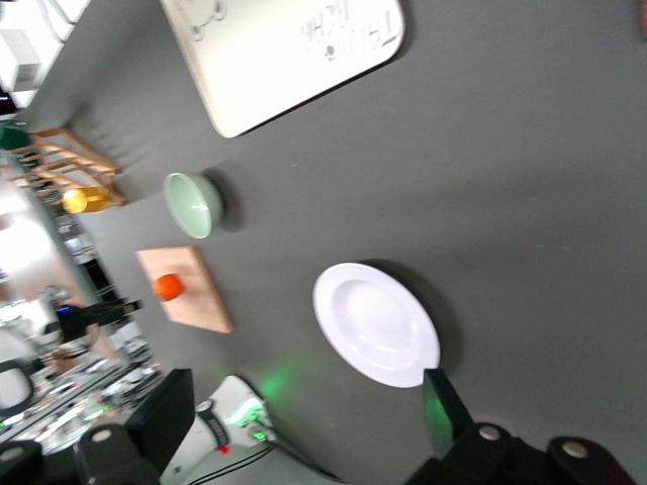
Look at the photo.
depth of the plate (centimetres): 61.8
the spot at pixel (201, 323) depth from viewpoint (centimetres): 107.0
